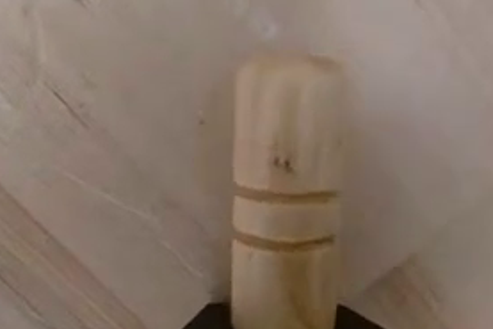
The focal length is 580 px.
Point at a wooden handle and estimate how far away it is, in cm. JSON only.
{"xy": [287, 96], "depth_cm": 8.0}
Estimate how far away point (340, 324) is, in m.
0.094
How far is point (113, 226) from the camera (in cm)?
9.7
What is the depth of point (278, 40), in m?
0.088
